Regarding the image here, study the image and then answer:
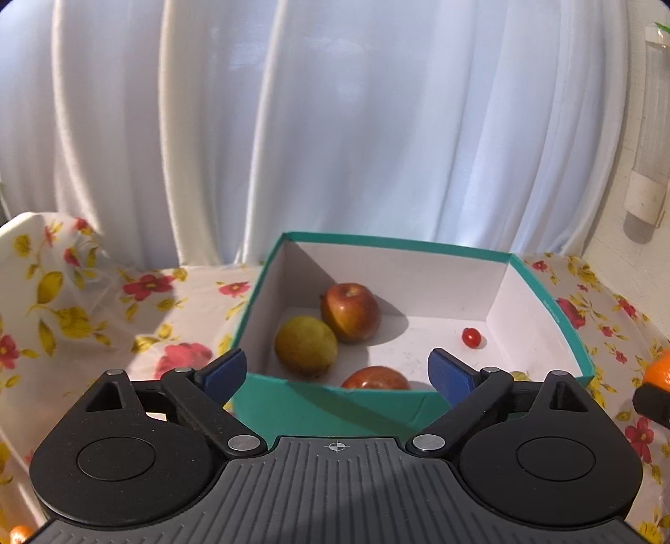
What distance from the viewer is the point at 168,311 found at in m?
0.38

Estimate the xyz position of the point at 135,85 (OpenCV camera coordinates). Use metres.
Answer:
(-0.283, -0.272, 0.315)

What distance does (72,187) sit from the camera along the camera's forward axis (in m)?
0.35

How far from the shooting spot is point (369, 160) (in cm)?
43.2

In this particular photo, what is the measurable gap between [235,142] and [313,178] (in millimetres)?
121

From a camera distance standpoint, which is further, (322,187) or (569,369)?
(322,187)

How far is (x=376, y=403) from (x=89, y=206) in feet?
1.57

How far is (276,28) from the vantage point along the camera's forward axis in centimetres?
27.4

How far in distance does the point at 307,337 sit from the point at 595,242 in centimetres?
70.5

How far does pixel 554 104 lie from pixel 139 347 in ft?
2.36

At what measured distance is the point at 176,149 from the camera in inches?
13.30

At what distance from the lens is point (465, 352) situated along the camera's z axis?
35.2 centimetres

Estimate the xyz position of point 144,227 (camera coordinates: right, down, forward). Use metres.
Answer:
(-0.318, -0.082, 0.449)

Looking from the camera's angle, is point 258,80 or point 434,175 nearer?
point 258,80

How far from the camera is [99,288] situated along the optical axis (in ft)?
1.19

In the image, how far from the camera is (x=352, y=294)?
34.4 centimetres

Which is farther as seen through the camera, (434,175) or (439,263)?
(434,175)

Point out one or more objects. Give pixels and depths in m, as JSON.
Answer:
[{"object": "cherry tomato", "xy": [472, 337], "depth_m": 0.352}, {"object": "pear", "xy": [306, 345], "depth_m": 0.288}, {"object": "teal box", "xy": [335, 408], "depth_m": 0.186}]
